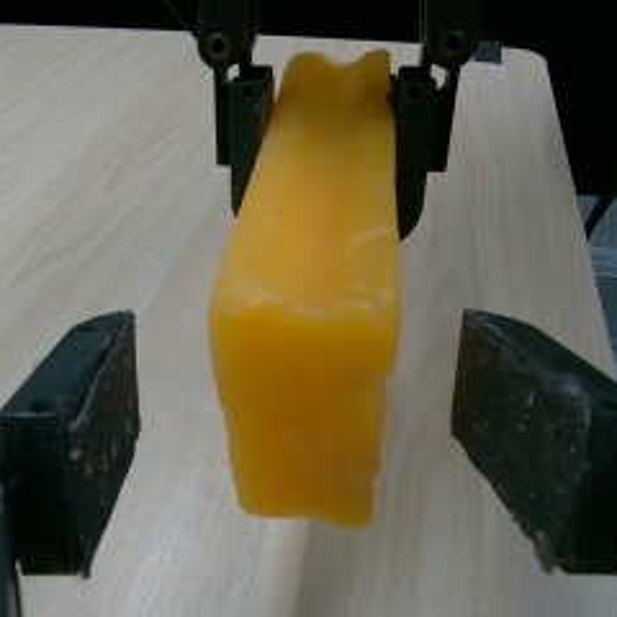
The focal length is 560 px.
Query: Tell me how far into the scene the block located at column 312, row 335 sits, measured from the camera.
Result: 9.4 centimetres
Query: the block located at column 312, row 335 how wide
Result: 3.2 centimetres
